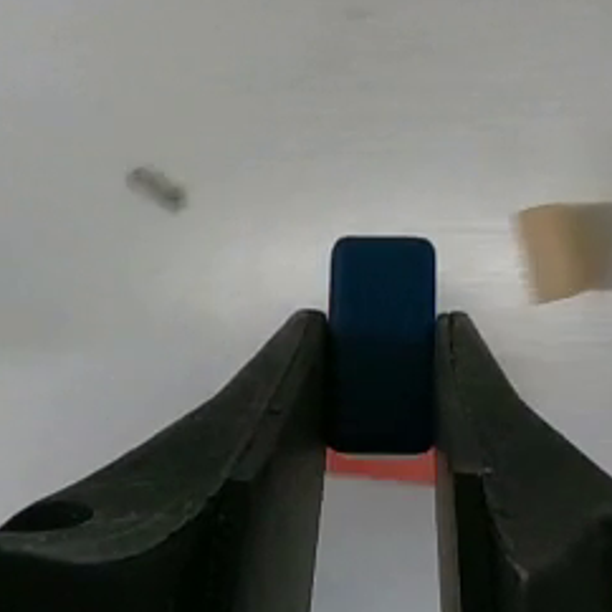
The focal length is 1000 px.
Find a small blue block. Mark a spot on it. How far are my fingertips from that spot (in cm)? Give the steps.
Where the fingertips would meet: at (380, 338), depth ≈ 14.9 cm
Small blue block: at (383, 279), depth ≈ 13.9 cm
Forward = object depth - fingertip depth = 13.9 - 14.9 = -1.0 cm
Right of the fingertips ≈ 0.1 cm
Down from the fingertips ≈ -0.9 cm
Distance = √(forward² + right² + down²) = √((-1.0)² + 0.1² + (-0.9)²) = 1.3 cm
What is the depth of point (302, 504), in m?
0.10
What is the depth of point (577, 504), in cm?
7.9
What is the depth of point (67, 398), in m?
0.44
